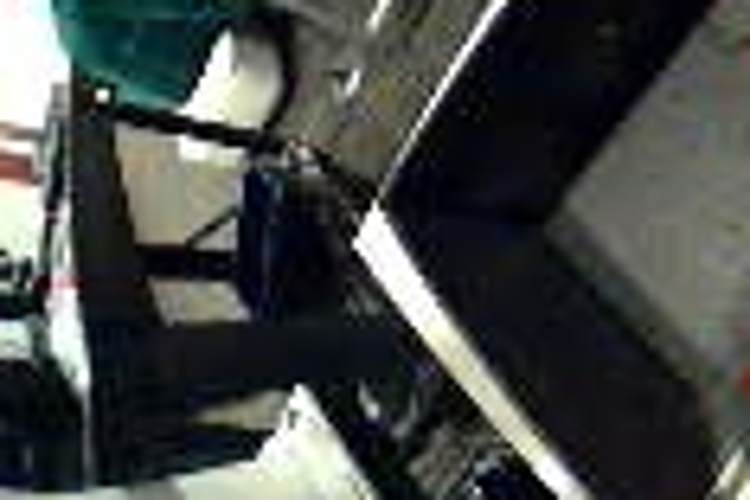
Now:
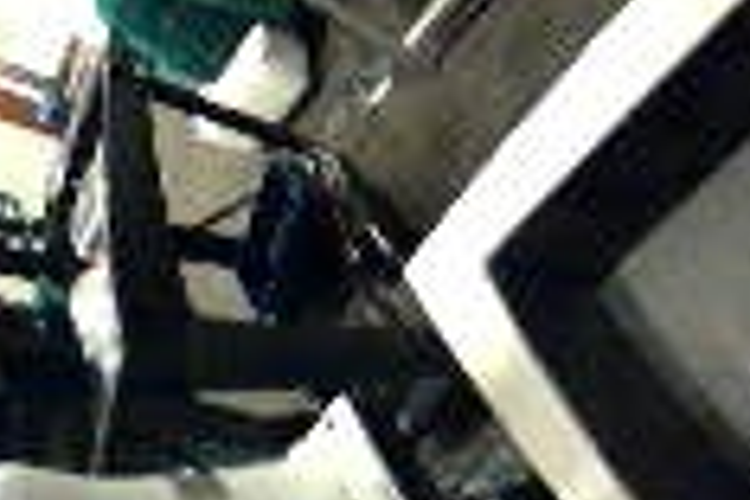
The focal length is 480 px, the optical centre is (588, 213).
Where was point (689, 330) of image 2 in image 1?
[654, 259]
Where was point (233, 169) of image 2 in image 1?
[222, 185]
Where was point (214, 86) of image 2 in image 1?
[190, 103]
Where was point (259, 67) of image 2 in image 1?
[231, 78]
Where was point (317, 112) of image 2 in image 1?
[295, 112]
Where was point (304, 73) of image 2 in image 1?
[277, 77]
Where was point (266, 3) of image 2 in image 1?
[215, 7]
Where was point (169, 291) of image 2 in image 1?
[138, 304]
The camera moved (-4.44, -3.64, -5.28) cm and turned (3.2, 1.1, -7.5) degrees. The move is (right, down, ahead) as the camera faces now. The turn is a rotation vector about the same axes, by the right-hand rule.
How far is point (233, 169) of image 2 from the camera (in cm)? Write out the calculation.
Match in image 1: (222, 185)
Lens distortion: too large to triangulate
Depth by eye: about 191.2 cm
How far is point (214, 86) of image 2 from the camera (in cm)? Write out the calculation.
Match in image 1: (190, 103)
Lens distortion: too large to triangulate
Depth by eye: about 156.0 cm
